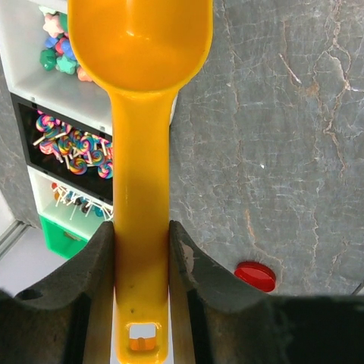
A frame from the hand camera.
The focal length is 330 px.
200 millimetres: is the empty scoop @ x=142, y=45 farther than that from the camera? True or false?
False
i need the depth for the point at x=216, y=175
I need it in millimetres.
Approx. 427 millimetres
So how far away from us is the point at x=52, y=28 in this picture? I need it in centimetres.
Approx. 33 centimetres
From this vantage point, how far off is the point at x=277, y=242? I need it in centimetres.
Approx. 47 centimetres
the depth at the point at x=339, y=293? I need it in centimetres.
Approx. 49 centimetres
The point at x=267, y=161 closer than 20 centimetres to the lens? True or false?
False
